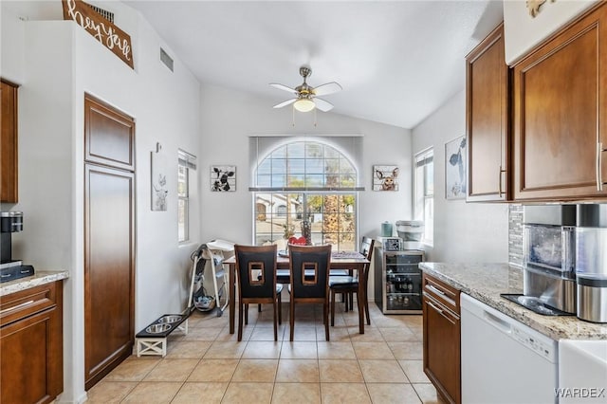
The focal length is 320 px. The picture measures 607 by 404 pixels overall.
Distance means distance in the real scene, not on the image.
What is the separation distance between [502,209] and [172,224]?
11.3 feet

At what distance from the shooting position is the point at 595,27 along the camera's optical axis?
1.19 m

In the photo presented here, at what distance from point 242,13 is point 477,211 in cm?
279

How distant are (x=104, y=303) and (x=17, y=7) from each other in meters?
2.31

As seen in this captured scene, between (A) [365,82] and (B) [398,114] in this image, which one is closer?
(A) [365,82]

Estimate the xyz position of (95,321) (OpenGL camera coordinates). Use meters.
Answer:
(-1.61, -0.93, -2.45)

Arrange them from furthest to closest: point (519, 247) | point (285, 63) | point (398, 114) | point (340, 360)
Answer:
point (398, 114) → point (285, 63) → point (340, 360) → point (519, 247)

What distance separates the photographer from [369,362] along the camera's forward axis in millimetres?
2793

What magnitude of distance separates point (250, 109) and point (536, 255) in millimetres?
4164

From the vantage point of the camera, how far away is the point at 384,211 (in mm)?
4801

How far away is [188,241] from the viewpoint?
4.52m

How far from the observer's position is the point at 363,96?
3.95m

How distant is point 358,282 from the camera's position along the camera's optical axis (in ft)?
11.5

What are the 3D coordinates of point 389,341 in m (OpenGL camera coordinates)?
(0.87, -1.42, -3.23)

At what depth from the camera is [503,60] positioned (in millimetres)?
1788

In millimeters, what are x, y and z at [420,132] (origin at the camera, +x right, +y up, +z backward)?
(1644, 978, -4453)

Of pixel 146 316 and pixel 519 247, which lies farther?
pixel 146 316

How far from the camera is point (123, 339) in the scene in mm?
2855

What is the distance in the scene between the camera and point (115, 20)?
2994mm

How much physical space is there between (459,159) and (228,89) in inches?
135

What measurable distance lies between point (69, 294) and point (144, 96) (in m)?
2.00

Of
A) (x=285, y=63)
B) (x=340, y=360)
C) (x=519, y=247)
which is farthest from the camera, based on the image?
(x=285, y=63)

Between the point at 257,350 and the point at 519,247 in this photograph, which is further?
the point at 257,350
